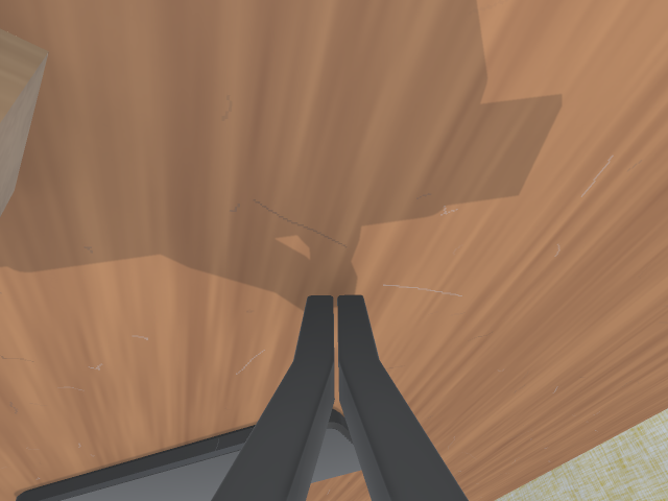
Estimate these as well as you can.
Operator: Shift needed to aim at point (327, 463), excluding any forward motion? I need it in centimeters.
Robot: left: 0.3; down: 11.7
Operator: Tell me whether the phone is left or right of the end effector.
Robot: left
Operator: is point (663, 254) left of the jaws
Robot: No
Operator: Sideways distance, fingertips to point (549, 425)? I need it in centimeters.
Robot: right: 12.1
